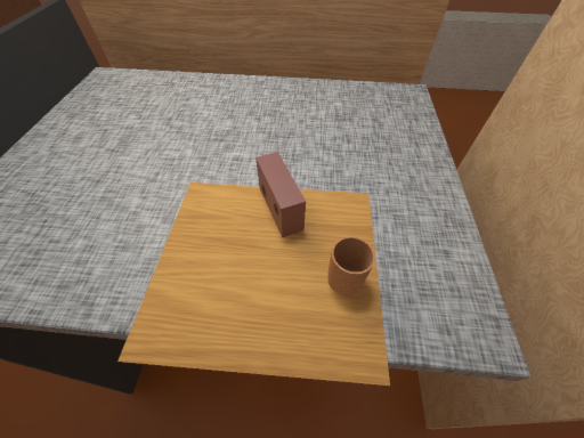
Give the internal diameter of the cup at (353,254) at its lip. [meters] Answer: 0.05 meters.
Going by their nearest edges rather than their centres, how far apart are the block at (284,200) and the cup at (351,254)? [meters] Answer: 0.07 meters.
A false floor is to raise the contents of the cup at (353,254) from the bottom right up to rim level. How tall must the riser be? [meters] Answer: 0.06 meters.
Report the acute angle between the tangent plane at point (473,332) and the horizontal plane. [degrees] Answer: 0°.
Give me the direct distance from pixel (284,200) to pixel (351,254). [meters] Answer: 0.12 meters.
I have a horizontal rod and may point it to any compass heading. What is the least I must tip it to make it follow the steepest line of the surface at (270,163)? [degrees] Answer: 0°.
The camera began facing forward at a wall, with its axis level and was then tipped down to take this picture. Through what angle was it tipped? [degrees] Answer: 53°.
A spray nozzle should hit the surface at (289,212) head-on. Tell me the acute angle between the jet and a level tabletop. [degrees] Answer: 1°.
